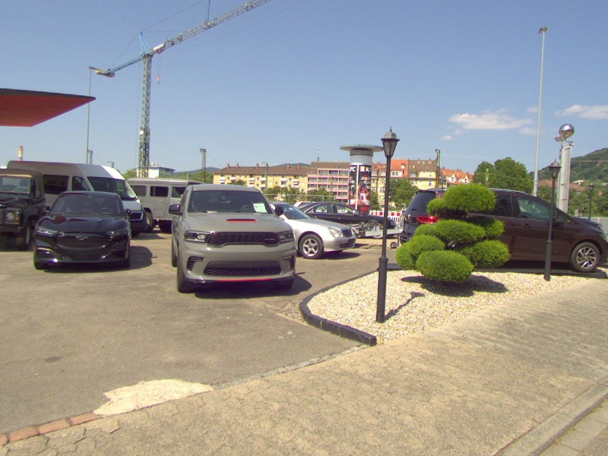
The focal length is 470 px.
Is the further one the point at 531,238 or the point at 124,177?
the point at 124,177

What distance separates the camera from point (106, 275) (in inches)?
356

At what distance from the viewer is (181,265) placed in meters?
7.26

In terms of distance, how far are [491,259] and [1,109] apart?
1505 centimetres

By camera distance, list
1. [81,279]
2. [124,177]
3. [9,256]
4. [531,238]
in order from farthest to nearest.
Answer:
1. [124,177]
2. [9,256]
3. [531,238]
4. [81,279]

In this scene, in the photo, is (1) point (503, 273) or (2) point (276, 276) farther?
(1) point (503, 273)

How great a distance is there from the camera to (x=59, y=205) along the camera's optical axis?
34.4 feet

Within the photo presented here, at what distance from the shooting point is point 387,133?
572 cm

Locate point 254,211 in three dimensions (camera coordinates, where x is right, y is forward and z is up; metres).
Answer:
(-0.86, 8.16, 0.27)

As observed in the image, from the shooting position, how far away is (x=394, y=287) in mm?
7553

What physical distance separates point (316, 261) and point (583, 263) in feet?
18.9

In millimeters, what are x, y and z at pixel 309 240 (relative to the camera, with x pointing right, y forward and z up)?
(127, 12460, -306)

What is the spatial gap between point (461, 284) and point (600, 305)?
1.96 metres

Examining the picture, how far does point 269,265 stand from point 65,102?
1059cm

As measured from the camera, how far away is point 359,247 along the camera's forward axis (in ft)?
50.6

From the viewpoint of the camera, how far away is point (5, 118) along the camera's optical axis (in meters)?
16.8

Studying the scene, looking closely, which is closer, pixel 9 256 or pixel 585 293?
pixel 585 293

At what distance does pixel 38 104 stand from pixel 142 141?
6485cm

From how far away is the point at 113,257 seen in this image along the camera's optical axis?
31.6ft

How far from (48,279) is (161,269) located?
7.10 ft

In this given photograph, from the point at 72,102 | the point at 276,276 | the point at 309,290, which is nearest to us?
the point at 276,276

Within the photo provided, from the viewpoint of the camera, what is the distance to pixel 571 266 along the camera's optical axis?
10305 mm

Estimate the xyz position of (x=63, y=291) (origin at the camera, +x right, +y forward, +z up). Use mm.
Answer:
(-3685, 7205, -931)
